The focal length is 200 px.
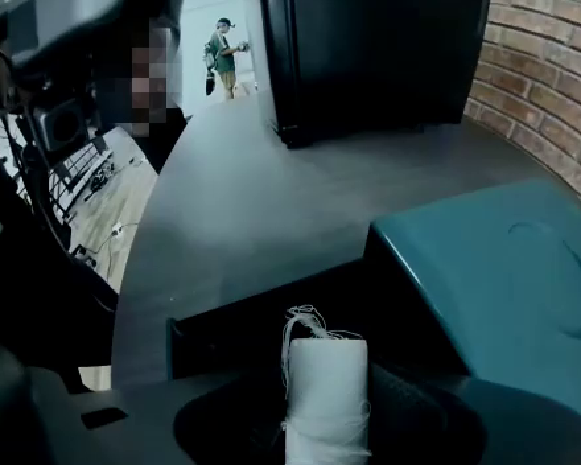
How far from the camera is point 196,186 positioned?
0.982ft

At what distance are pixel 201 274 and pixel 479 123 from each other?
2.471 feet

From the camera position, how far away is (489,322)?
0.161 ft

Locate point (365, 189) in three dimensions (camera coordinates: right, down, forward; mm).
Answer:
(88, -53, 228)

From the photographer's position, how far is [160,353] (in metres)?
0.137

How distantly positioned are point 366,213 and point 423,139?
10.38 inches

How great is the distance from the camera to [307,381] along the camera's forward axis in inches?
2.98

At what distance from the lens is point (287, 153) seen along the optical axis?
321mm

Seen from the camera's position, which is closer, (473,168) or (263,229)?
(263,229)

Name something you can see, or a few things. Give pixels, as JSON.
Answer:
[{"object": "box", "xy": [519, 293]}]

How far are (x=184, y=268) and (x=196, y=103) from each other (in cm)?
160.6

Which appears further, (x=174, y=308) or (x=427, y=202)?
(x=427, y=202)

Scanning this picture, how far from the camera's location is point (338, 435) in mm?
61

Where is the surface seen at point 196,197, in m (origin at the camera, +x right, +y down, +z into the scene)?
(-0.133, -0.050, 0.278)

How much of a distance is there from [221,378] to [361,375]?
6.1 cm

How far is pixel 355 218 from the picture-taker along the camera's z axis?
0.197 m

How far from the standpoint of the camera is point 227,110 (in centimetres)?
64.8

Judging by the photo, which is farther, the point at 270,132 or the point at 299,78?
the point at 270,132
